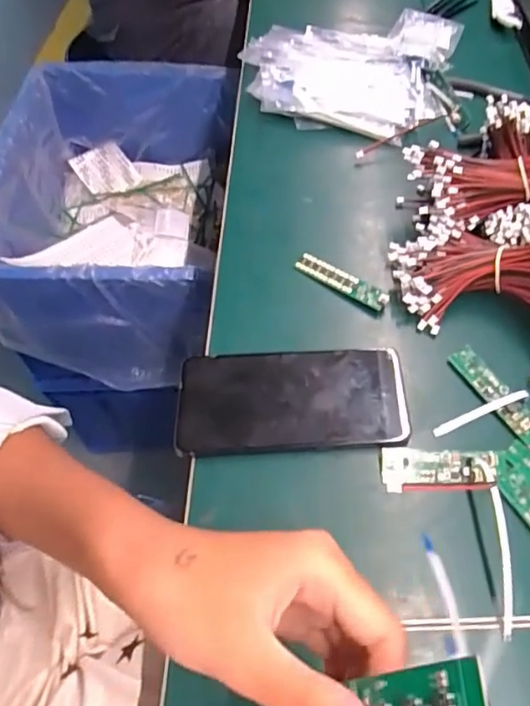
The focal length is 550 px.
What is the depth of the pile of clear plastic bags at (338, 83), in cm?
62.6
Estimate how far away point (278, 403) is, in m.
0.369
